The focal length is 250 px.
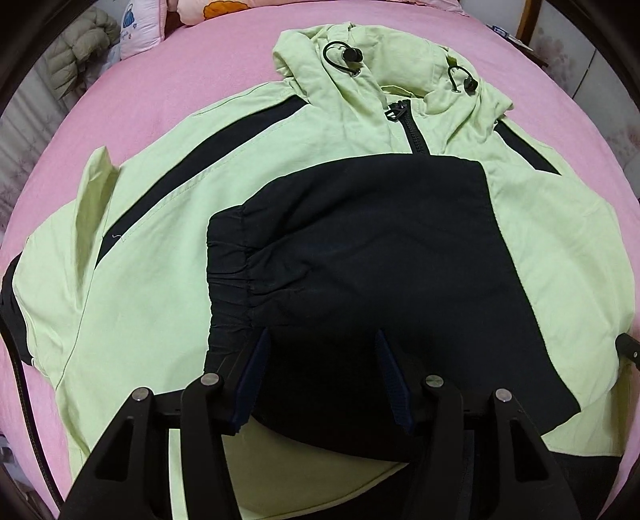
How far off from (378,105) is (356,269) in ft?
0.47

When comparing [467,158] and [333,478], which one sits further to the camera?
[467,158]

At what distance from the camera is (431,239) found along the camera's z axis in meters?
0.13

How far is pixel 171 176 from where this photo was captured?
15.0 centimetres

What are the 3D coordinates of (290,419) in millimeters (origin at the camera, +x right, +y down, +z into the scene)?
(-14, 70, 101)

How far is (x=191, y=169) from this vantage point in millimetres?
151

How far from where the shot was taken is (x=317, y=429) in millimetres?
99

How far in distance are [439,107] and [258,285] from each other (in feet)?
0.69

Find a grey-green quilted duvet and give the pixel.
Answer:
(76,52)

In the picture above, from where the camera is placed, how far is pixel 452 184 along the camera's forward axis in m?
0.13

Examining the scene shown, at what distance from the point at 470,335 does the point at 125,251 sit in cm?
21.2

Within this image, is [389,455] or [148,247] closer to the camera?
[389,455]

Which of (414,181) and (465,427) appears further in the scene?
(414,181)

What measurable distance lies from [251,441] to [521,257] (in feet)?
0.66

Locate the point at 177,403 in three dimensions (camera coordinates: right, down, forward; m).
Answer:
(-0.047, 0.044, 0.063)

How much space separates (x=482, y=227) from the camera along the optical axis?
127 millimetres

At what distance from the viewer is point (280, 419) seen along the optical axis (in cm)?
10.1

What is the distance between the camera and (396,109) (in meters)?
0.17
